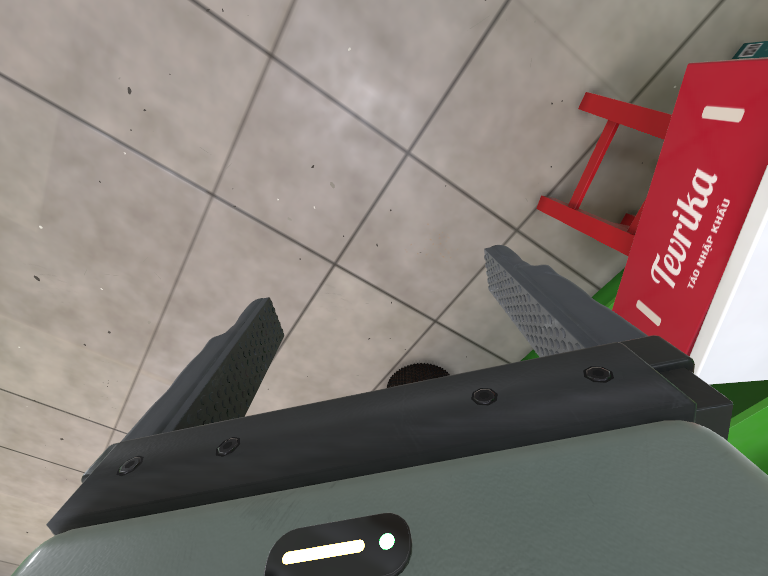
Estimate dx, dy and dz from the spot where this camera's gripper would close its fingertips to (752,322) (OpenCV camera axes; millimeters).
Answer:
(562, 49, 358)

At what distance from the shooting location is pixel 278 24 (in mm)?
923

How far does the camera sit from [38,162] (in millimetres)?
1097

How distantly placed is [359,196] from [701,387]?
1129 millimetres

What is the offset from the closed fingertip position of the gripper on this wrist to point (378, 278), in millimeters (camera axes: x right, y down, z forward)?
(-18, -37, 1111)

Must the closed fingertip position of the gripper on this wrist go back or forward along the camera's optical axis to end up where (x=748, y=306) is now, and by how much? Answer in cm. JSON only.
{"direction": "forward", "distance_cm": 34.3}

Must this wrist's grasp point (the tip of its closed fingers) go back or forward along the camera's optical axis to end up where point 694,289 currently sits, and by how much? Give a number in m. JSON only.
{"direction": "forward", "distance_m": 0.401}

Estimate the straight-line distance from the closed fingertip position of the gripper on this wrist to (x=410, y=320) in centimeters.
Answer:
121.5

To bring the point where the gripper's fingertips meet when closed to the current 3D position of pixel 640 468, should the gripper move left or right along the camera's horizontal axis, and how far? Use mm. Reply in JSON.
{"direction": "right", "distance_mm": 36}

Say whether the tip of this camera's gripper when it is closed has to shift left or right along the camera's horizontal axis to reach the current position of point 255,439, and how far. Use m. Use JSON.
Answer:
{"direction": "left", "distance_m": 0.023}

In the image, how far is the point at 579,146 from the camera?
106.9 cm

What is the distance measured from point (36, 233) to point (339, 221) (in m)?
1.03

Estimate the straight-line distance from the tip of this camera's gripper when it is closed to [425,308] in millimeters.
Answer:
1189

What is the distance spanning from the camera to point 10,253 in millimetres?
1251

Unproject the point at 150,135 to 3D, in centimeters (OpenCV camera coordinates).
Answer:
(-69.0, -45.1, 105.7)

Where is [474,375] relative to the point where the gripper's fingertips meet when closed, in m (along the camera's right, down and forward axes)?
(0.020, 0.015, -0.113)

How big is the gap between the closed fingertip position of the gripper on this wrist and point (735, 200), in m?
0.61

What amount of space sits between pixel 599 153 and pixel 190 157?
45.57 inches

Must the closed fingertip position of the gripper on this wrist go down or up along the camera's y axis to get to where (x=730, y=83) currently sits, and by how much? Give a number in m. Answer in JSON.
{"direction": "up", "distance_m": 0.293}

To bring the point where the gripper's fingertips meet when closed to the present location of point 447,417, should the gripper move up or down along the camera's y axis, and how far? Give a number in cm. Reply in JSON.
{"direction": "down", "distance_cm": 2.0}
